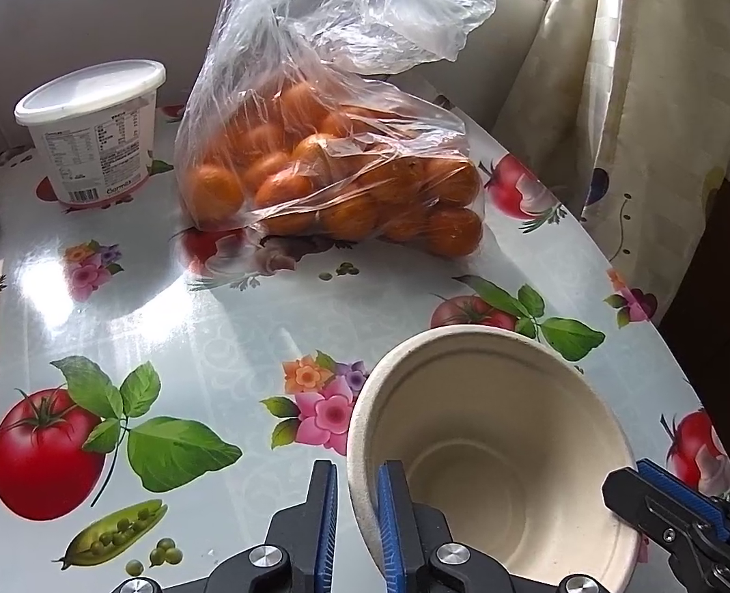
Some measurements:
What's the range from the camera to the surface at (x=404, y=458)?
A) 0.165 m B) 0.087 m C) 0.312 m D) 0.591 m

A) 0.165 m

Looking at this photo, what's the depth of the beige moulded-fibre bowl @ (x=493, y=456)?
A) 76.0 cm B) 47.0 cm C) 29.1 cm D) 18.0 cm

D) 18.0 cm

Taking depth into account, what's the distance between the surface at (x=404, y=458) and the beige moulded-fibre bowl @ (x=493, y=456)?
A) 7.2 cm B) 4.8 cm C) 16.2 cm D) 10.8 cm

B) 4.8 cm

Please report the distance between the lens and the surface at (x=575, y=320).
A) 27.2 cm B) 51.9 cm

A) 27.2 cm

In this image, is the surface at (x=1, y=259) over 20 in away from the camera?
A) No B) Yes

A) No

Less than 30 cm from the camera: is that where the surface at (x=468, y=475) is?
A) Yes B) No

A) Yes

